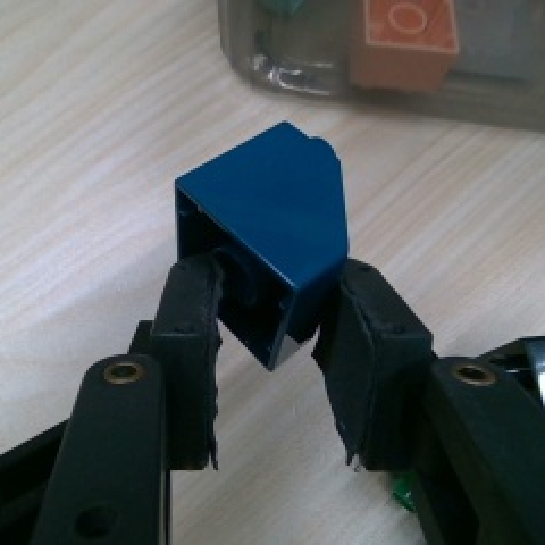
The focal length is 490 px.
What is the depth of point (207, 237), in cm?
10.9
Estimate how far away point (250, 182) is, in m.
0.100
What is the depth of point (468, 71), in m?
0.195
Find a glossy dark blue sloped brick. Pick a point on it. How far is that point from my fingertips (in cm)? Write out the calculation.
Where the fingertips would meet: pixel (271, 305), depth ~ 11.4 cm
Glossy dark blue sloped brick: pixel (260, 210), depth ~ 9.6 cm
Ahead = object depth - fingertip depth = 9.6 - 11.4 = -1.8 cm
Right of the fingertips ~ -0.4 cm
Down from the fingertips ~ -2.0 cm
Straight-line distance = sqrt(ahead**2 + right**2 + down**2) = sqrt((-1.8)**2 + (-0.4)**2 + (-2.0)**2) = 2.7 cm
